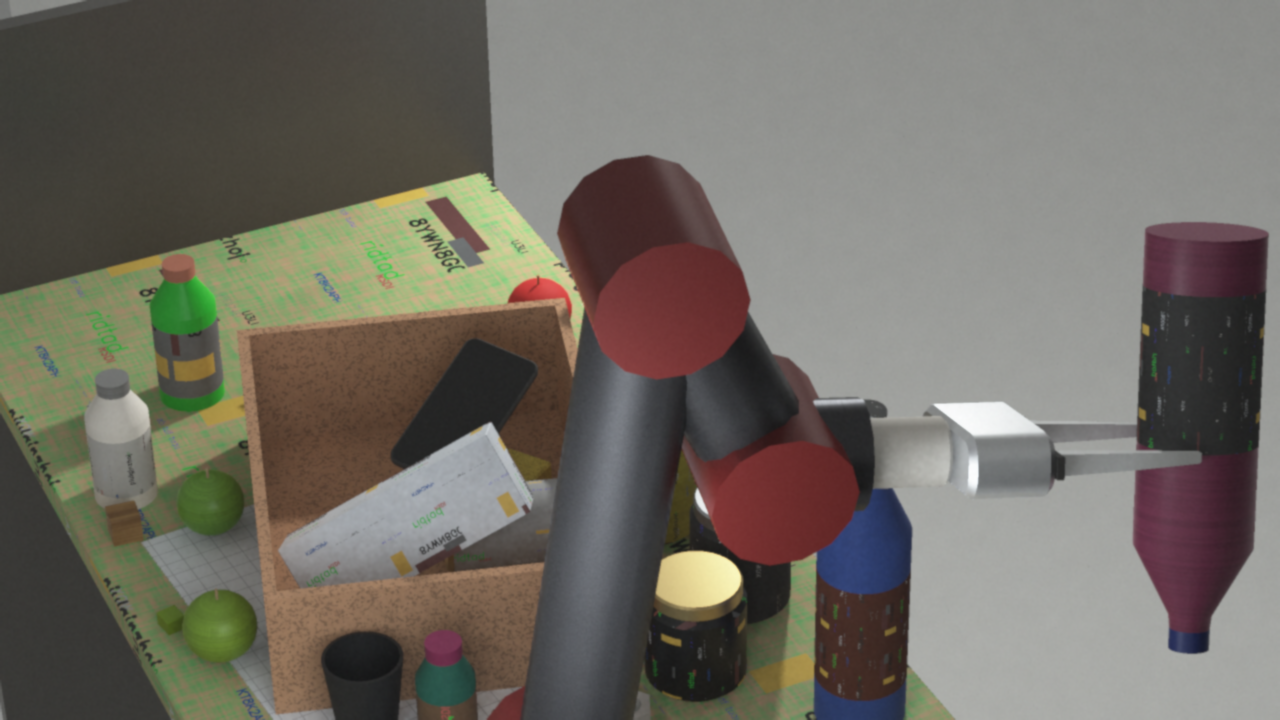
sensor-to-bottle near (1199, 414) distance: 8ft
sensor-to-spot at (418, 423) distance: 10ft
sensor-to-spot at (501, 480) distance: 9ft
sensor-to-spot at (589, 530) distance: 7ft
